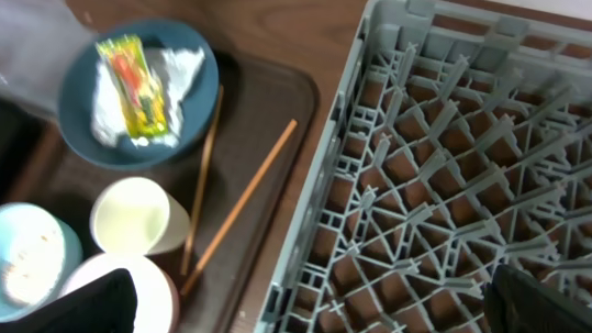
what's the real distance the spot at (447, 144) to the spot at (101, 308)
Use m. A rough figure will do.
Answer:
0.41 meters
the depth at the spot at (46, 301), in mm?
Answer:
380 millimeters
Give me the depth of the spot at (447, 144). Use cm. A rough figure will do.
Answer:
42 centimeters
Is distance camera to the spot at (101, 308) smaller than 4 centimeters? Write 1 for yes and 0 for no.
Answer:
0
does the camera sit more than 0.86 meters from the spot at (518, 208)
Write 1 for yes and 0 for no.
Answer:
0
